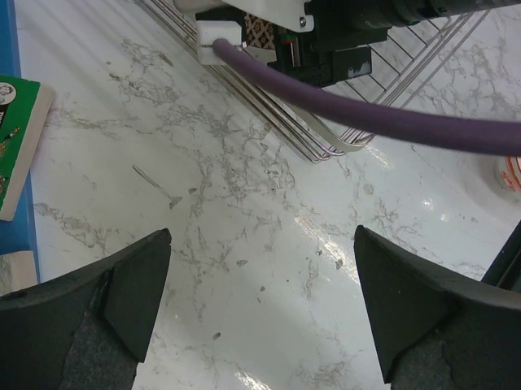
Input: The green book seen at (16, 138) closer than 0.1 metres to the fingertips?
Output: No
